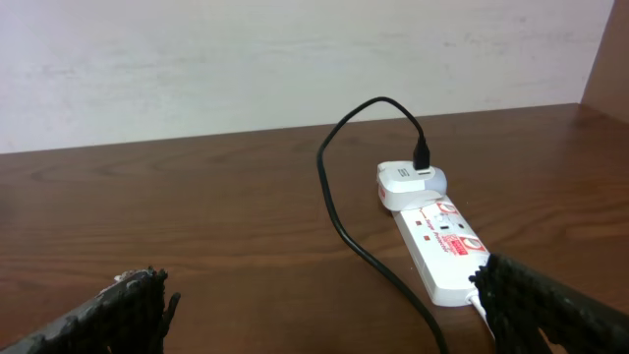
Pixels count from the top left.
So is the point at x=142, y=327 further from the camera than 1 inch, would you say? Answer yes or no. Yes
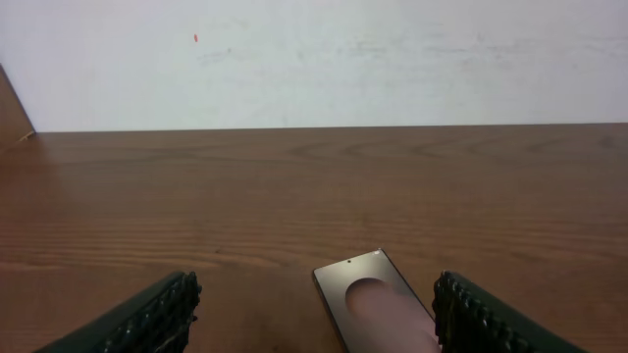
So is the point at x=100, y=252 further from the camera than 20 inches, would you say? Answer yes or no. No
